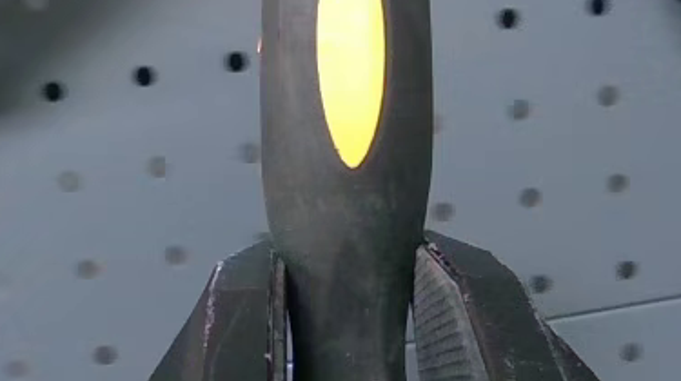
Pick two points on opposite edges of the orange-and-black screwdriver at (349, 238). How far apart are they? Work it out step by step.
Real size: about 1.9 cm
Edge pixels: (273, 238), (422, 238)
Size in the image = 422 - 273 = 149 px
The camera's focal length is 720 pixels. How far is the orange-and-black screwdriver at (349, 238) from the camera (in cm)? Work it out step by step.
Distance from the camera = focal length * real size / size in the image = 720 * 1.9 / 149 = 9.2 cm
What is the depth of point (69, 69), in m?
0.206
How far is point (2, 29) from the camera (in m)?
0.202
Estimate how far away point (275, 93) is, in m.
0.094
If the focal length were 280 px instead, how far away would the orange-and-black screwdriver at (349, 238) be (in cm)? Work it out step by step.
Distance from the camera = focal length * real size / size in the image = 280 * 1.9 / 149 = 3.6 cm
